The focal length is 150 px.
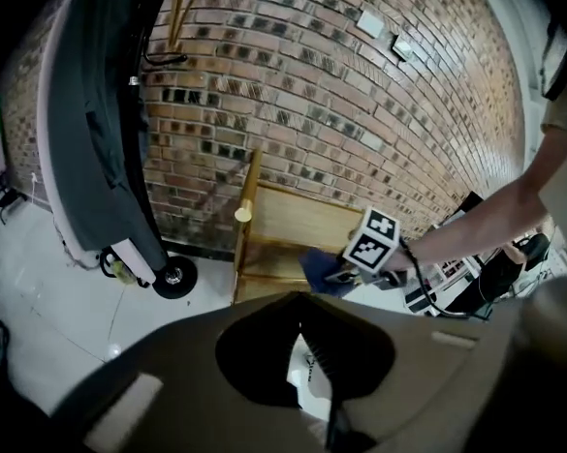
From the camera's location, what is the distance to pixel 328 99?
1.343ft

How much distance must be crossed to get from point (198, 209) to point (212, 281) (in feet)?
1.533

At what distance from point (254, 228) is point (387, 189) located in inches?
29.70

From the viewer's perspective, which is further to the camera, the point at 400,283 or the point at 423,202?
the point at 423,202

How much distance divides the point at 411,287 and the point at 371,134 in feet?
5.543

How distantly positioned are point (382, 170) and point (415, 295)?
1.383 metres

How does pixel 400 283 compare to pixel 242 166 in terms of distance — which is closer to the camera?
pixel 400 283

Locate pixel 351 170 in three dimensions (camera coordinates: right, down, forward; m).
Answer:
(0.315, -0.262, 0.618)

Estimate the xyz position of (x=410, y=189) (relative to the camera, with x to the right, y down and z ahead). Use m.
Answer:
(0.775, -0.228, 0.700)

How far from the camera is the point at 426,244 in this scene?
19.4 cm

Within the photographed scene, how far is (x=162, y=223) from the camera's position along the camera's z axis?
747mm

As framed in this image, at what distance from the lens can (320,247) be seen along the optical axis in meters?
0.428

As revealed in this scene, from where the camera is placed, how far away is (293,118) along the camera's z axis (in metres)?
0.459

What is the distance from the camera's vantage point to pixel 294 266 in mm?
605

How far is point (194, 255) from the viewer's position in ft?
3.079

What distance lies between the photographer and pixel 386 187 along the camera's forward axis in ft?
2.252

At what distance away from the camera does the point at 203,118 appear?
0.430 meters

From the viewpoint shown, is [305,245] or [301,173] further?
[301,173]

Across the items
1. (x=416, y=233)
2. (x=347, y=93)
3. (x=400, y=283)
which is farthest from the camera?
(x=416, y=233)

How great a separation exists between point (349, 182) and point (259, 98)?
1.755 feet

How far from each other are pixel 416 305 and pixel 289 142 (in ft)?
5.870

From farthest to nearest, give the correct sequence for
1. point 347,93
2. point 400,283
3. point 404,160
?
1. point 404,160
2. point 347,93
3. point 400,283

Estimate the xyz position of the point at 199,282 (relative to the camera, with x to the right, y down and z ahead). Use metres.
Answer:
(-0.533, 0.350, 0.837)
